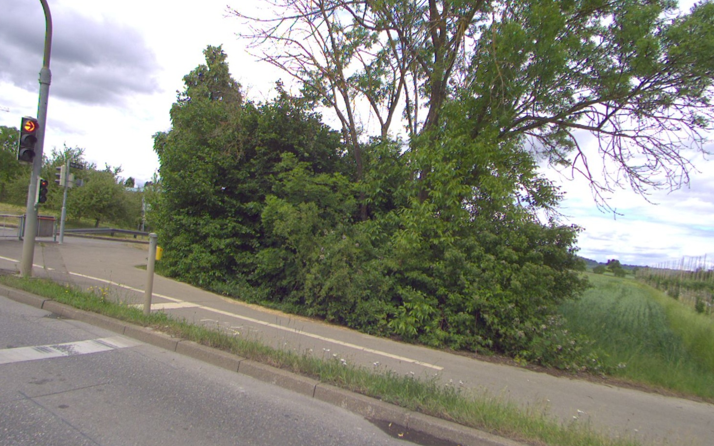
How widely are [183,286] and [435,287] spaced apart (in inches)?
263

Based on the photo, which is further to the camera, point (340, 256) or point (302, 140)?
point (302, 140)

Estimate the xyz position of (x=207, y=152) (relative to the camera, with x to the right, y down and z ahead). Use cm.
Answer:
(-430, -196, 1359)

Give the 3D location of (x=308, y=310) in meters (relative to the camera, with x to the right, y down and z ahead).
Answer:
(-1.13, 1.96, 10.98)

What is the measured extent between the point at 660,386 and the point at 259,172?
10114 millimetres

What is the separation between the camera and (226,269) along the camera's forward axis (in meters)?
12.9

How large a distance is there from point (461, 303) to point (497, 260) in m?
1.22

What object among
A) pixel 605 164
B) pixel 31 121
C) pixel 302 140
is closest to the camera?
pixel 31 121

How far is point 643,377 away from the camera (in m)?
9.72

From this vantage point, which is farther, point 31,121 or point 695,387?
point 695,387

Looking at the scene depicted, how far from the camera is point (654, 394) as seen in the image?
8.93m

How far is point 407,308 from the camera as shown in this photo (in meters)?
10.3

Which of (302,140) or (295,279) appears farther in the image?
(302,140)

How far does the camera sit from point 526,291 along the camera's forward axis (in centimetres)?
1069

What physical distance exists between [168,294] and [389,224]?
5858 mm

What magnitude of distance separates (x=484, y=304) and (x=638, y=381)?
3155 millimetres

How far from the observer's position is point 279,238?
12.1 m

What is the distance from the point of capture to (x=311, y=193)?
457 inches

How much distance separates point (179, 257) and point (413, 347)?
25.8ft

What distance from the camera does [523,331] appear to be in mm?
9922

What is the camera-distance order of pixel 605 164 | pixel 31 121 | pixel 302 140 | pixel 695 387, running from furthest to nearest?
1. pixel 302 140
2. pixel 605 164
3. pixel 695 387
4. pixel 31 121

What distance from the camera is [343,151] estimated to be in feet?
49.3

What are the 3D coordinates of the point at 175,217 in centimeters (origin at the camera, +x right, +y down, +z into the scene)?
(-576, -17, 1481)
